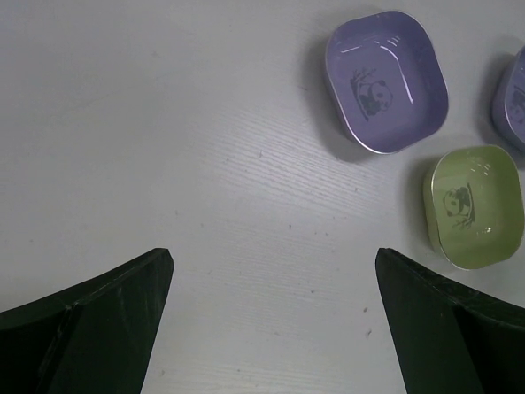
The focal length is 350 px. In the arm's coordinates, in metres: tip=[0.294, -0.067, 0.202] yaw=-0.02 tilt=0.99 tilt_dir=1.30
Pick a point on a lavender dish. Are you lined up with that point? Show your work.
Lavender dish: pixel (384, 75)
Where the gripper would land if it went straight down: (210, 245)
Offset right in the image ~ 0.196 m
Offset up in the image ~ 0.193 m
Image right, in the arm's axes = (cos(yaw), sin(yaw)) = (cos(-0.02), sin(-0.02)) = (1.000, -0.020)
Image up, in the arm's axes = (-sin(yaw), cos(yaw)) = (0.020, 1.000)
Move = offset right * image right + offset up * image up = 0.196 * (1.000, -0.020) + 0.193 * (0.020, 1.000) = (0.200, 0.189) m
New position = tip + move = (0.294, -0.067) + (0.200, 0.189) = (0.494, 0.122) m
Distance to move = sqrt(0.200**2 + 0.189**2) = 0.275 m
Lined up (within 0.02 m)? 0.275 >= 0.02, so no
